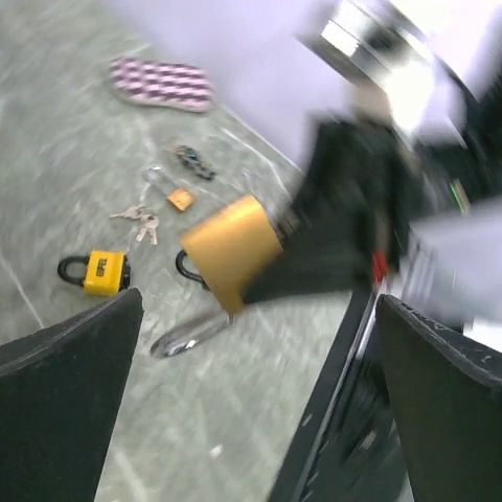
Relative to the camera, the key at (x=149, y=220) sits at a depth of 19.7 in.
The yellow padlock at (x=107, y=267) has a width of 1.9 in.
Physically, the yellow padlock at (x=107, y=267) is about 2.8 in in length.
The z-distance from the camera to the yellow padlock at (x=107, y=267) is 16.7 in.
